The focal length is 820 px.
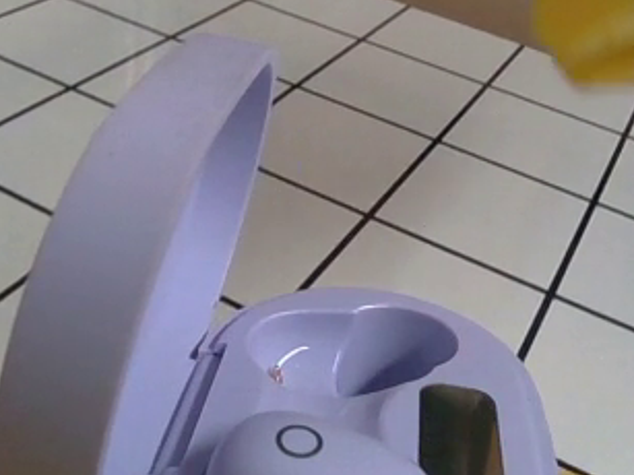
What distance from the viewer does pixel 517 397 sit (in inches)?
3.53

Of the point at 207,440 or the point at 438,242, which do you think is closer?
the point at 207,440

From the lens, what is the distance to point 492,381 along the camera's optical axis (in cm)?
9.2

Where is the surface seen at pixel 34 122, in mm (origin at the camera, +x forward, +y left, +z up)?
(452, 157, 64)

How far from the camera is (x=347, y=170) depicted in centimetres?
46.1

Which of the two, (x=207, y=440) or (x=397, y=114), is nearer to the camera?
(x=207, y=440)

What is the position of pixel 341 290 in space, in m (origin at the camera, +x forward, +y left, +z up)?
(0.109, -0.003, -0.007)

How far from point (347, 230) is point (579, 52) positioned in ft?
0.737

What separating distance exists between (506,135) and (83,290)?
1.617 ft

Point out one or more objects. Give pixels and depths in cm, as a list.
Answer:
- open charging case [347, 354]: 10.6 cm

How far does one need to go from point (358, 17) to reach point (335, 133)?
18.6 cm

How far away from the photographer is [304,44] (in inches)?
23.11

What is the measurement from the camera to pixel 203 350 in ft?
0.311

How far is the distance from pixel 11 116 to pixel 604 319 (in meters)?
0.332

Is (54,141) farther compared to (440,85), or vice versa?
(440,85)

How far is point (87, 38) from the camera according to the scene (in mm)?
541

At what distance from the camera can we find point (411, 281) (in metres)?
0.392

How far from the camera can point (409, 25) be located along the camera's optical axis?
0.641 meters
